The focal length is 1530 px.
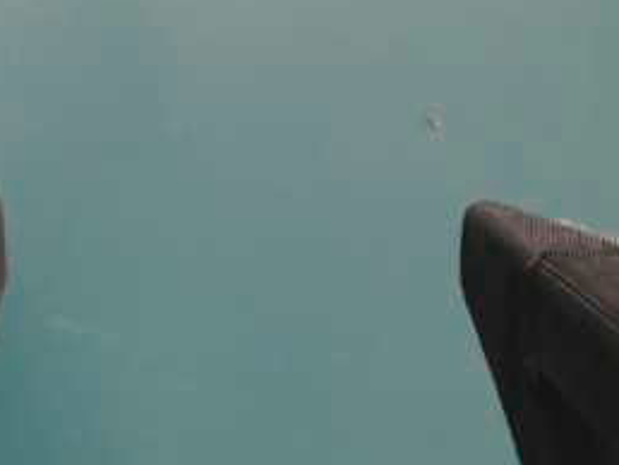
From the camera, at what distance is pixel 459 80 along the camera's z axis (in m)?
0.297

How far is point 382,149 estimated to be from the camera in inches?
11.45

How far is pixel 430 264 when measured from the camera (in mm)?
282

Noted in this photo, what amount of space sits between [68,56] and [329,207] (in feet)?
0.197

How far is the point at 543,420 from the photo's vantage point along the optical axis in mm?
142

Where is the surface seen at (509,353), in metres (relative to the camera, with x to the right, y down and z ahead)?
(0.019, 0.012, 0.149)

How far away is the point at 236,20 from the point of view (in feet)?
0.987

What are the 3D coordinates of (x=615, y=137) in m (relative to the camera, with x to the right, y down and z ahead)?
(0.058, -0.018, 0.293)

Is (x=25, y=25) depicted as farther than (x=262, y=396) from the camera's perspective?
Yes

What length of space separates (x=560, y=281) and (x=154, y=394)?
15.1 centimetres

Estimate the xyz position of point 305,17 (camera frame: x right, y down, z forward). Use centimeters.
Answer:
(-0.1, -4.2, 30.1)

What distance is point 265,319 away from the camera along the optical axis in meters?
0.277

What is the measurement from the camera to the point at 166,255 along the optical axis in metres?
0.281

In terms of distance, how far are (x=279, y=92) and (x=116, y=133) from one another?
3.3 cm

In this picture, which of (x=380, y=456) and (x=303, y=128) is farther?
(x=303, y=128)

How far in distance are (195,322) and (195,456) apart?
2.5 cm

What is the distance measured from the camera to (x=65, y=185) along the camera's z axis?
28.6cm

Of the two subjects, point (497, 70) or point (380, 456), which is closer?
point (380, 456)

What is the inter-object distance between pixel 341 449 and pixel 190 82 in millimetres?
77

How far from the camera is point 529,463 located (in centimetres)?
14.5

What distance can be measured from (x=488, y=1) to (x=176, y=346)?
9.4 cm
